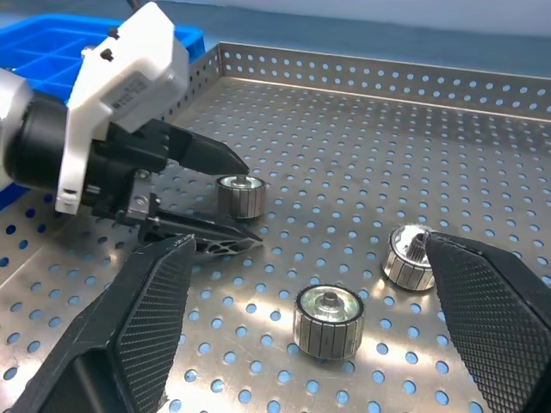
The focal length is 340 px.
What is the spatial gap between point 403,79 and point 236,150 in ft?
0.71

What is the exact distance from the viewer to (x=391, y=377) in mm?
183

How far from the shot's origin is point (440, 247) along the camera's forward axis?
94mm

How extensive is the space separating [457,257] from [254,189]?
18.6 centimetres

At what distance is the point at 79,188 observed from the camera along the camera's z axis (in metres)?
0.18

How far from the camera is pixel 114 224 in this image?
0.26 metres

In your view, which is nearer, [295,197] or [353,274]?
[353,274]

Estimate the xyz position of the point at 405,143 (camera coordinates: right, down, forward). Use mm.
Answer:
(139, -64, 347)

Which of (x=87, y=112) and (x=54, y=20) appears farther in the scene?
(x=54, y=20)

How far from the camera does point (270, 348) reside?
19.5 centimetres

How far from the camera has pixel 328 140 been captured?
0.35m

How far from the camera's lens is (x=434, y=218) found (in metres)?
0.27

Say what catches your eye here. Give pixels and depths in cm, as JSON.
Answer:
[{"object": "roller", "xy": [327, 321], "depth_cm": 17.5}]

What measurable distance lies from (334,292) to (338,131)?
8.61 inches

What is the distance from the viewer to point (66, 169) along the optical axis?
0.565 ft

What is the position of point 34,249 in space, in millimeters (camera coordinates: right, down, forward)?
(-166, 31, 238)

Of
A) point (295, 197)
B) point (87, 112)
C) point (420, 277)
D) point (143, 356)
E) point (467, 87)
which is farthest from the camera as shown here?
point (467, 87)

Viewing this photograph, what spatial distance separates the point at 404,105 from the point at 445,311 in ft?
1.19
